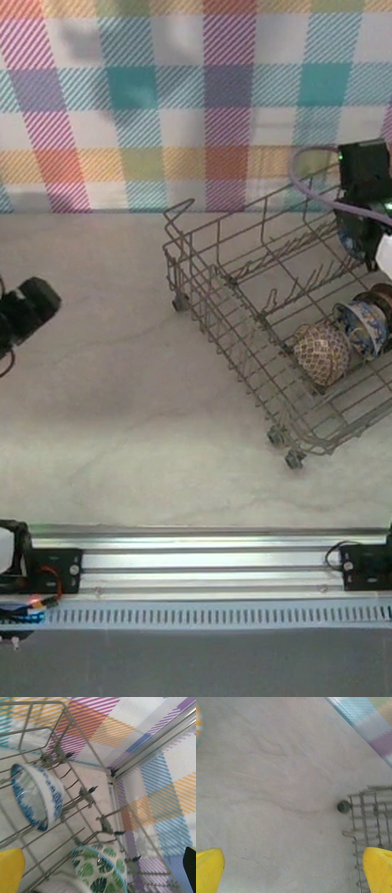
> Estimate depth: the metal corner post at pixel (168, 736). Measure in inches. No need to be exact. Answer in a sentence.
The camera is 16 inches from the metal corner post at pixel (168, 736).
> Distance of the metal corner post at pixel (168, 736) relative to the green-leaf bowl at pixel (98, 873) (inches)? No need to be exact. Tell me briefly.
Roughly 14 inches in a straight line.
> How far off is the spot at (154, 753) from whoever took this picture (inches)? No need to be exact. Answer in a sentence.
Its depth is about 18 inches.
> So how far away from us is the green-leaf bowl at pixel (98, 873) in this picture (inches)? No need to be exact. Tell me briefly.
Roughly 10 inches from the viewpoint.
